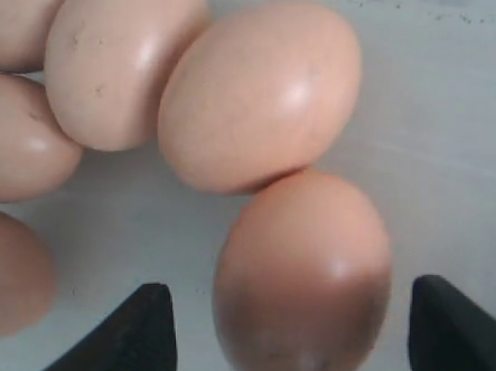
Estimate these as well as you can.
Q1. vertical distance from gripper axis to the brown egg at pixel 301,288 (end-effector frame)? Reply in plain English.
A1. That's 0.4 in up, gripper frame.

